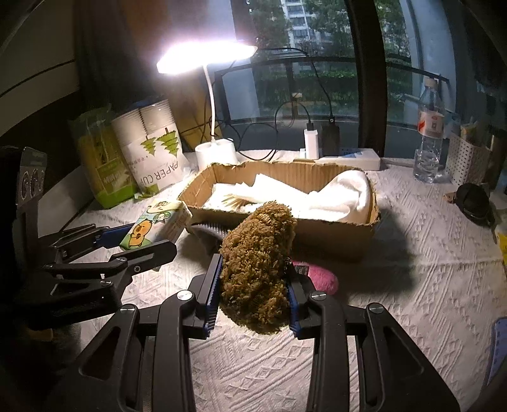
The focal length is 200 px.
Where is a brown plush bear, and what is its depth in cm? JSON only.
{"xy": [256, 263], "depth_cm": 9.1}
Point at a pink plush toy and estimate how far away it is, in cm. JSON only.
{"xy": [320, 279], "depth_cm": 17.1}
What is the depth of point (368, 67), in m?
0.320
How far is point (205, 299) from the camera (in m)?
0.076
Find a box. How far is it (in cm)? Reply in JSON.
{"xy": [335, 240], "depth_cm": 19.2}
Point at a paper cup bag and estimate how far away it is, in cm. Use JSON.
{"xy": [155, 152], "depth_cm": 38.6}
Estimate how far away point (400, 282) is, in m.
0.164
